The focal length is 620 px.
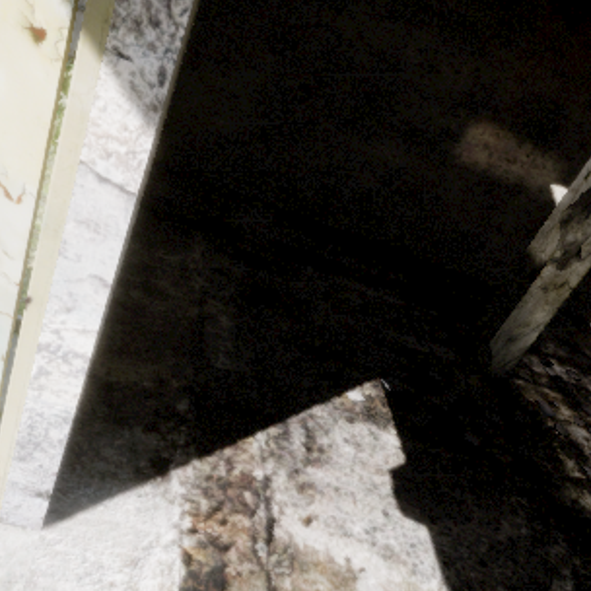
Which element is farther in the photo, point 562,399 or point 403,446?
point 562,399

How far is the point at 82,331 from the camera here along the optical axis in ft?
8.83

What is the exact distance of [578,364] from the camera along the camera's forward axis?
8758 millimetres

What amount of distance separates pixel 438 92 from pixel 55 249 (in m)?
7.15

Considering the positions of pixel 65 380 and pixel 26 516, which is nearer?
pixel 65 380

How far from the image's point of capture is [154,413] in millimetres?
4495

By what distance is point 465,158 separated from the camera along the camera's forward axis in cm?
905

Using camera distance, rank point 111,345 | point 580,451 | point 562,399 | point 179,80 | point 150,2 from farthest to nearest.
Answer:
point 179,80
point 562,399
point 580,451
point 111,345
point 150,2

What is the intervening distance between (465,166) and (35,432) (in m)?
7.56

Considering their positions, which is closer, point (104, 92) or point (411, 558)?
point (104, 92)

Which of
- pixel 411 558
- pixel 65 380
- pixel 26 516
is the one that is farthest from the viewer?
pixel 411 558

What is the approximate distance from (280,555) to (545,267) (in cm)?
422

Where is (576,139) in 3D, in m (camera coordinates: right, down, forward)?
(3.89, -2.11, 9.05)

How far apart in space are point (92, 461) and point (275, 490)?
50.7 inches

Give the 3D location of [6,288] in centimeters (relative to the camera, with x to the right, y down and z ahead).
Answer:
(-120, -2, 255)

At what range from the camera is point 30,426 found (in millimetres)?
2933

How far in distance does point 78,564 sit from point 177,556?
22.8 inches

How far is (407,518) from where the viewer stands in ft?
15.2

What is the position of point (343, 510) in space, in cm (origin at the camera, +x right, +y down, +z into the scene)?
(35, 159, 443)

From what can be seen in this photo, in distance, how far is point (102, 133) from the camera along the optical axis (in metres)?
2.28

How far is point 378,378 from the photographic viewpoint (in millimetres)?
6231

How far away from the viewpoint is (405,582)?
13.4 feet

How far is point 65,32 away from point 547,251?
5.59 m
